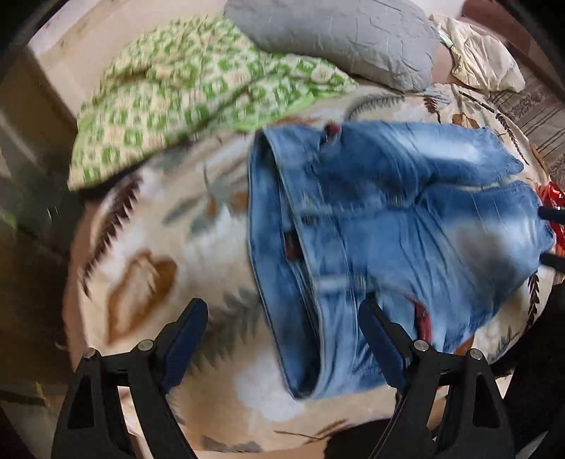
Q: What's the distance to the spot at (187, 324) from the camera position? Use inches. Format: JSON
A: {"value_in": 3.4}
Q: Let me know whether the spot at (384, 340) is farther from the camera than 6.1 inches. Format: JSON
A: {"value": false}
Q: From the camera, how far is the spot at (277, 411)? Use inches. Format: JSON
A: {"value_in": 7.1}
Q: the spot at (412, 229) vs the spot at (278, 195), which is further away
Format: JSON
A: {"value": "spot at (278, 195)"}
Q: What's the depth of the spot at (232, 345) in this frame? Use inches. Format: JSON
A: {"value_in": 8.3}
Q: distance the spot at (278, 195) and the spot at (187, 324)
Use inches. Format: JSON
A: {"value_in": 8.4}
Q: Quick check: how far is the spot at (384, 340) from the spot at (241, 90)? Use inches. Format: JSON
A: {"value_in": 16.9}
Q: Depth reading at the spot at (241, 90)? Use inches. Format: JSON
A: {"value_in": 13.0}
